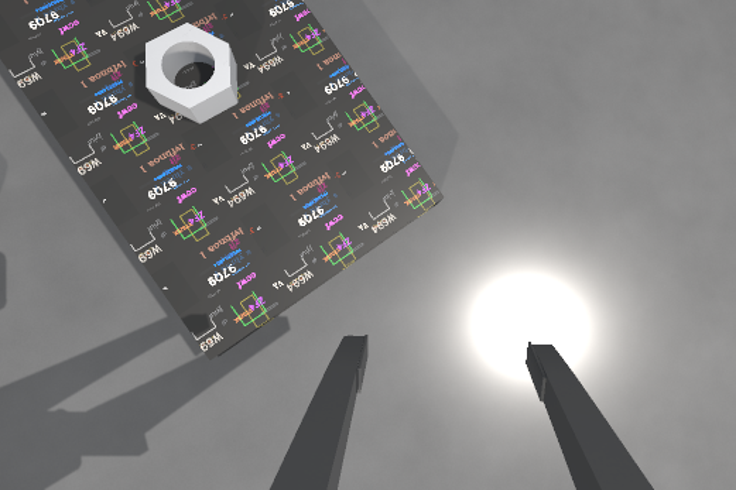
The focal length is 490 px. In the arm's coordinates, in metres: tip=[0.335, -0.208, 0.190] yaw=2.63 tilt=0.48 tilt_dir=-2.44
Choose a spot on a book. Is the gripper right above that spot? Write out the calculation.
Book: at (226, 175)
Where the gripper would land: (385, 328)
Gap right in the picture ≈ -0.089 m
Gap up in the picture ≈ 0.076 m
Picture right, in the arm's axes = (cos(yaw), sin(yaw)) = (cos(2.63), sin(2.63)) = (-0.872, 0.490)
Picture up, in the arm's axes = (-sin(yaw), cos(yaw)) = (-0.490, -0.872)
Move = gap right × picture right + gap up × picture up = -0.089 × (-0.872, 0.490) + 0.076 × (-0.490, -0.872) = (0.040, -0.110) m
New position = tip + move = (0.335, -0.208) + (0.040, -0.110) = (0.375, -0.318) m
Distance to move = √(0.040² + (-0.110)²) = 0.117 m
Lined up (within 0.02 m)? 0.117 ≥ 0.02, so no
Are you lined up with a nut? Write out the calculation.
Nut: at (182, 54)
Where the gripper would land: (385, 328)
Gap right in the picture ≈ -0.113 m
Gap up in the picture ≈ 0.135 m
Picture right, in the arm's axes = (cos(yaw), sin(yaw)) = (cos(2.63), sin(2.63)) = (-0.872, 0.490)
Picture up, in the arm's axes = (-sin(yaw), cos(yaw)) = (-0.490, -0.872)
Move = gap right × picture right + gap up × picture up = -0.113 × (-0.872, 0.490) + 0.135 × (-0.490, -0.872) = (0.032, -0.173) m
New position = tip + move = (0.335, -0.208) + (0.032, -0.173) = (0.367, -0.381) m
Distance to move = √(0.032² + (-0.173)²) = 0.176 m
Lined up (within 0.02 m)? 0.176 ≥ 0.02, so no
